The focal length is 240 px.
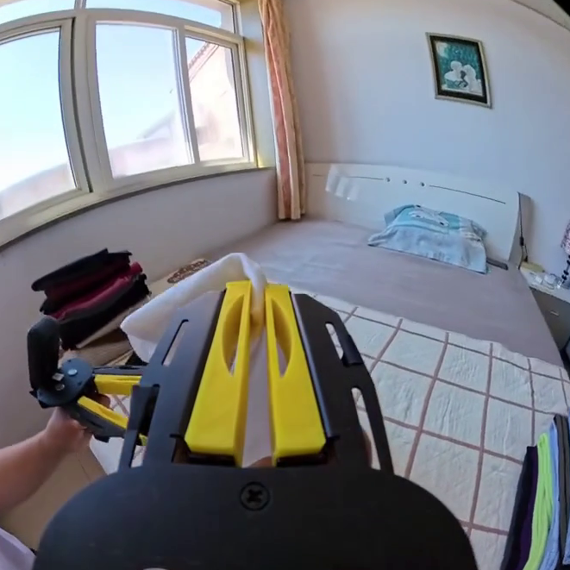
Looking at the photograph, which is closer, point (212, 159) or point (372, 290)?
point (372, 290)

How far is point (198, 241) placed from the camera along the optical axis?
1.398 m

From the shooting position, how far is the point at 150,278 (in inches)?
45.39

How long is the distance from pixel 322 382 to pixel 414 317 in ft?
2.856

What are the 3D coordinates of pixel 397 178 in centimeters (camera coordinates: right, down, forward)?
(85.4, -82.1, 167.1)

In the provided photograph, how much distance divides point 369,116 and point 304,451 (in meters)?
2.147

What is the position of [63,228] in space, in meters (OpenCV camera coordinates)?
(-0.919, -0.274, 0.744)

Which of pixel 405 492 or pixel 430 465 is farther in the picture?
pixel 430 465

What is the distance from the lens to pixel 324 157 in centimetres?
191.5

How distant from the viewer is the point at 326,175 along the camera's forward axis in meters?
1.952

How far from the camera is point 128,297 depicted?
68.2cm

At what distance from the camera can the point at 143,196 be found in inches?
41.17

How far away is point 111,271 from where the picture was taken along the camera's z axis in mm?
629

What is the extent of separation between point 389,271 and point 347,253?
0.292 metres

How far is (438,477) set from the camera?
327 mm

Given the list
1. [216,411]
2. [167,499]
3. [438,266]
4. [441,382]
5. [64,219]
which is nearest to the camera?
[167,499]

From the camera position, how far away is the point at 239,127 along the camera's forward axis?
1.755 metres

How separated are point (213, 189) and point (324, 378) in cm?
154.2

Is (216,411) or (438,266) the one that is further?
(438,266)

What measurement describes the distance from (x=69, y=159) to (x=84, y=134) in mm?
146

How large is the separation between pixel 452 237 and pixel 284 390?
1.626 metres

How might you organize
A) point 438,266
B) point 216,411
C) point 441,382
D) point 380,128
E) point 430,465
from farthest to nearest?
point 380,128
point 438,266
point 441,382
point 430,465
point 216,411

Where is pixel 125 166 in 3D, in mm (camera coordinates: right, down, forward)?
(-855, -686, 1084)
